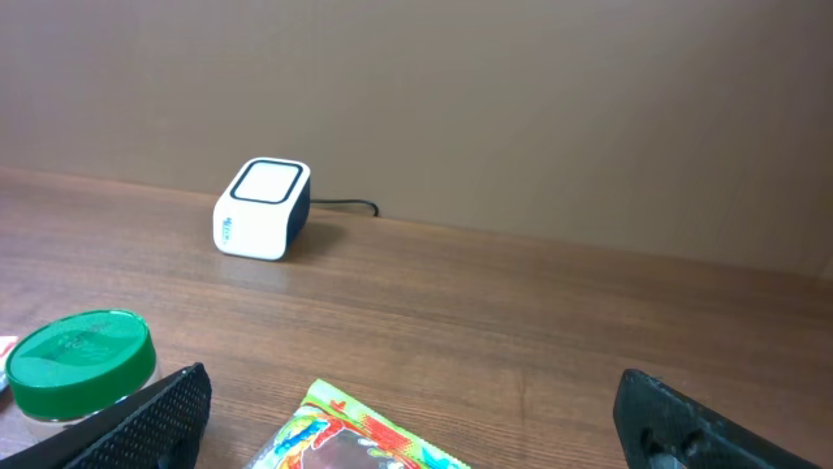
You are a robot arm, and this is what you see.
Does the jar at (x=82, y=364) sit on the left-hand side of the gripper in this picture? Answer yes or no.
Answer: yes
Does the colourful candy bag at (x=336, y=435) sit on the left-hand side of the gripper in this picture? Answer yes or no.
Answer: yes
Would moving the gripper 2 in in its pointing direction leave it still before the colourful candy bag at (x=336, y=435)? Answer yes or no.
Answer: yes
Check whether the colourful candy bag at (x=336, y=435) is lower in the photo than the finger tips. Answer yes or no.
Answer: yes
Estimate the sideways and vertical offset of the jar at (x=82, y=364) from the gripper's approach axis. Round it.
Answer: left: 0.18 m, down: 0.08 m
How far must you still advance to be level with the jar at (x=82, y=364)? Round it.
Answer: 0.10 m
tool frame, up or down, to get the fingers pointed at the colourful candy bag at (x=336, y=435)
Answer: down
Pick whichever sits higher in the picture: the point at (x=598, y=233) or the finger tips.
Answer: the point at (x=598, y=233)
